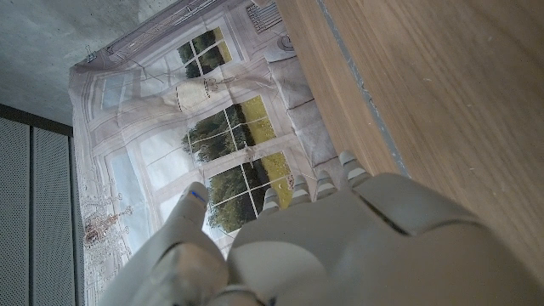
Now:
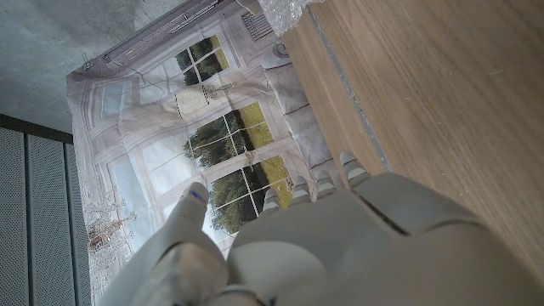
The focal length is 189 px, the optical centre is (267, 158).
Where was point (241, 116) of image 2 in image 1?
[243, 111]
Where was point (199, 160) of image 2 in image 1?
[197, 154]
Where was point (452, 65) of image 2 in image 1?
[493, 27]
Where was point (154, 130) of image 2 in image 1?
[153, 123]
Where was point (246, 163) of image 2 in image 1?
[246, 159]
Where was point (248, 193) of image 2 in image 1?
[247, 190]
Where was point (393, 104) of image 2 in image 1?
[410, 88]
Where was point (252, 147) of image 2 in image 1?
[253, 142]
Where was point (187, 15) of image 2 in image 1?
[190, 7]
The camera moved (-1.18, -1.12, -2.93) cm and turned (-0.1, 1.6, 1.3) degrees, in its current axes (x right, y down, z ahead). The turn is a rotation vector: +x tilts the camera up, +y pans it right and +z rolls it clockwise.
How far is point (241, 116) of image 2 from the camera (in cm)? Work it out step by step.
Same point in image 1: (243, 111)
Lens distortion: small
With the camera's turn undone = (243, 111) rotated by (0.1, -1.6, -1.3) degrees = (237, 111)
Shift in y = 111 − 116 = -5 px, too small to triangulate
Depth by eye ≈ 63.0 cm
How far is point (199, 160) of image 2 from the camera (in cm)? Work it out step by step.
Same point in image 1: (197, 154)
Lens distortion: small
With the camera's turn undone = (197, 154) rotated by (0.1, -1.6, -1.3) degrees = (191, 155)
Shift in x = 191 − 199 = -8 px, too small to triangulate
Depth by eye ≈ 57.7 cm
